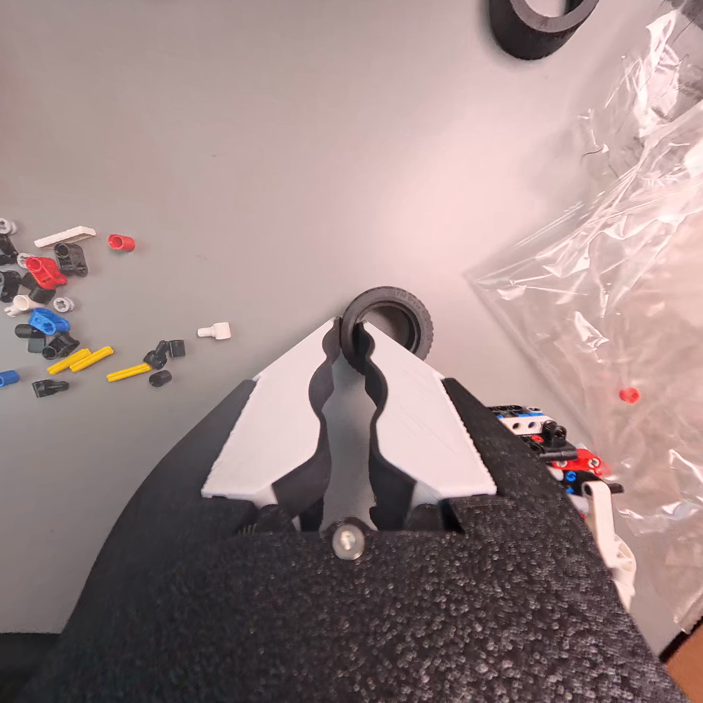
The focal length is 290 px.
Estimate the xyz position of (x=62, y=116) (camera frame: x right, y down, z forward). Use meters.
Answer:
(-0.133, -0.108, 0.136)

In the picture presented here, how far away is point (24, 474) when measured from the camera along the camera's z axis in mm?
171

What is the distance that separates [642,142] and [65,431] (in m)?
0.322

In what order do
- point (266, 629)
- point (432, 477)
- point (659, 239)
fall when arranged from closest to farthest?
point (266, 629) → point (432, 477) → point (659, 239)

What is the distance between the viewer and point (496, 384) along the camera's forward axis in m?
0.168

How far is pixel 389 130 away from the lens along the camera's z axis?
141 mm

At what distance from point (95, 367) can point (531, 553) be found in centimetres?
20.4

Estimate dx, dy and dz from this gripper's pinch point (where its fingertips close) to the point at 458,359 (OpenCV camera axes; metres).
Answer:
(0.059, 0.019, 0.011)

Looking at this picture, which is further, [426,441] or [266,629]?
[426,441]

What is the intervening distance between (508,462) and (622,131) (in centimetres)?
16.6

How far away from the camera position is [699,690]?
0.195 metres

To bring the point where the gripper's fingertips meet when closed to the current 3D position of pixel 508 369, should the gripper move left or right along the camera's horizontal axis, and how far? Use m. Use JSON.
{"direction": "right", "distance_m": 0.088}

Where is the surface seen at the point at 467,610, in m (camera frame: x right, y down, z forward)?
(0.017, 0.039, 0.044)

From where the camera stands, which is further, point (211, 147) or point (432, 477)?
point (211, 147)

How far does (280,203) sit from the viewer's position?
146 millimetres

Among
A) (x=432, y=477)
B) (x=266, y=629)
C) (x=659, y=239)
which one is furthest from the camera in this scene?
(x=659, y=239)

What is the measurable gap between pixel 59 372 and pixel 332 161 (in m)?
0.181

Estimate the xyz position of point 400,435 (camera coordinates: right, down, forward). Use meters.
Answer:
(0.013, 0.022, 0.077)

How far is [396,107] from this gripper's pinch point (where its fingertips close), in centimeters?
10.4

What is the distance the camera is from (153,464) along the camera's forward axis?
0.564ft

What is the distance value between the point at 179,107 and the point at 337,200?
0.083 m

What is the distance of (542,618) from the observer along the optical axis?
0.043m

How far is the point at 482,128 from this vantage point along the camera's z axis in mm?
141

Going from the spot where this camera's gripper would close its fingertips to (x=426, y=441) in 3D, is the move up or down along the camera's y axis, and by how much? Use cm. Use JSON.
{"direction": "down", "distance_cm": 3.7}

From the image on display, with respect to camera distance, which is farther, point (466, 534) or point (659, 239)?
point (659, 239)

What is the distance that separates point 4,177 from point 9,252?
35 mm

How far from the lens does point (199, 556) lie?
0.050m
